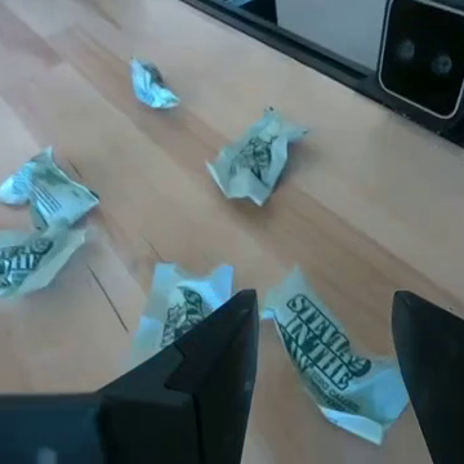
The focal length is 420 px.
Tapping the green-and-white packet at (62,200) on its left side as the camera sees it: will that move the green-and-white packet at (62,200) away from the pale packet at (188,295)?
[A] no [B] yes
Answer:
[A]
Which way, left or right, should the robot turn its wrist to bring the green-and-white packet at (62,200) to the middle of the picture?
[A] left [B] right
Answer:
[A]
